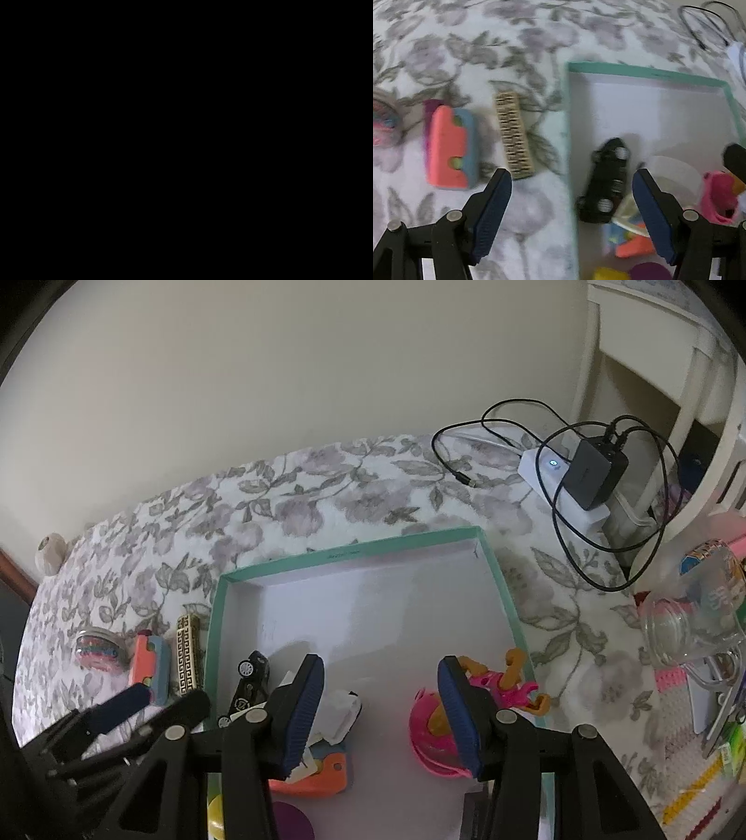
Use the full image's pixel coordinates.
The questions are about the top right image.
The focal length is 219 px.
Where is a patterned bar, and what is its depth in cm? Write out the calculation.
Position in the image: (515, 135)
Opposite edges: (501, 137), (526, 131)
Apparent size = √((526 - 501)² + (137 - 131)²) = 26 px
Actual size ≈ 2.2 cm
Distance = focal length × actual size / apparent size = 219 × 2.2 / 26 = 18.5 cm
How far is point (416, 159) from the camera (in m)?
0.168
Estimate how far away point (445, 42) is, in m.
0.226
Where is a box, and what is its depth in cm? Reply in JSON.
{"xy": [643, 72], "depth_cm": 23.1}
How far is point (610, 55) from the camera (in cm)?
26.3
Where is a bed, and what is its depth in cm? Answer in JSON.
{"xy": [464, 31], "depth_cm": 24.0}
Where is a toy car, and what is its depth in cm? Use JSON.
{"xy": [605, 181], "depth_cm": 16.5}
